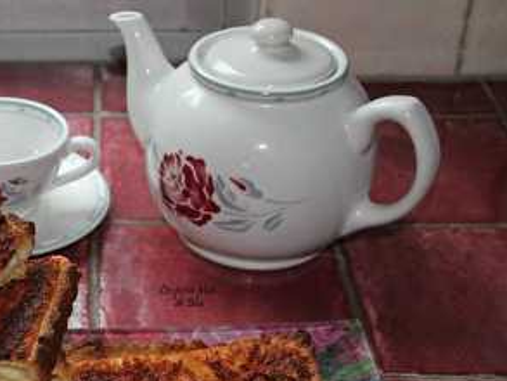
Report the depth value at the surface at [450, 250]. (Unit: metres) Just the number.
Answer: 1.122
Report the depth value at the white teapot at [263, 141]. (Unit: metres) Just the number.
Answer: 1.008
Report the depth value at the white saucer at [47, 213]. (Unit: metres) Just the number.
Answer: 1.142
Report the depth value at the teapot lid at [267, 61]. (Unit: metres) Just the number.
Answer: 1.015
Report the depth value at the surface at [305, 309]. (Unit: metres) Just the number.
Answer: 1.063
